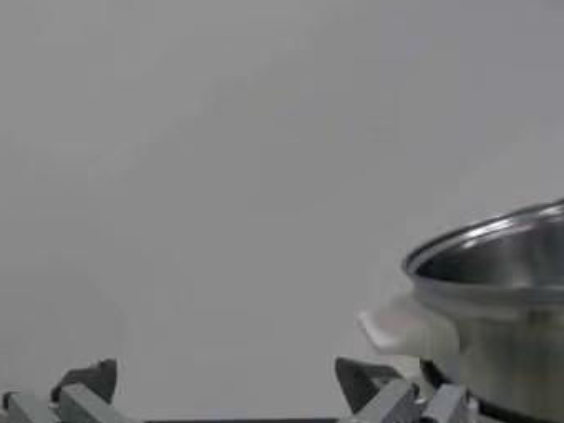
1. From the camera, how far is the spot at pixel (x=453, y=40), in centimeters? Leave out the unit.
66
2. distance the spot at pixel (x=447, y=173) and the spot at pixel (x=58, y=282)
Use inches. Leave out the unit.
19
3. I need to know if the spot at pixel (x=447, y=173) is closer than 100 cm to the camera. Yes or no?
Yes
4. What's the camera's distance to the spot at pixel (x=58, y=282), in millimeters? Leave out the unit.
627
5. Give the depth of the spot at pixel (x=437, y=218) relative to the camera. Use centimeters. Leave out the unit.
67
